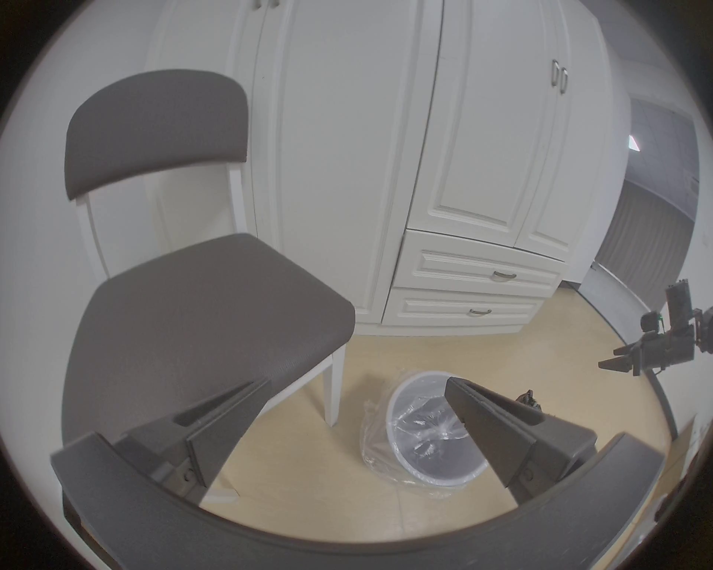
- Quick one: the spot at pixel (x=338, y=438) or the spot at pixel (x=511, y=356), which is farther out from the camera? Return JSON.
- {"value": "spot at pixel (x=511, y=356)"}
- Could you work out the distance between the spot at pixel (x=514, y=261) and the spot at pixel (x=251, y=445), in cm? Return JSON.
- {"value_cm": 97.7}
- Need to know if the spot at pixel (x=350, y=277) is further from the camera than the spot at pixel (x=469, y=165). Return JSON.
- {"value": true}
- Can you tell how far the spot at pixel (x=514, y=261) is from the camera, in cm? Return JSON.
- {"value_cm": 54.1}
- How far from the camera would you say the spot at pixel (x=289, y=246) is, in cm? Return JSON.
- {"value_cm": 51.1}
- Is the spot at pixel (x=251, y=445) less than 17 centimeters from the camera? Return JSON.
- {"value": false}
- How far are the spot at pixel (x=511, y=356) and the spot at pixel (x=289, y=246) from each other, in cm? Return JSON.
- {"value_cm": 102.3}
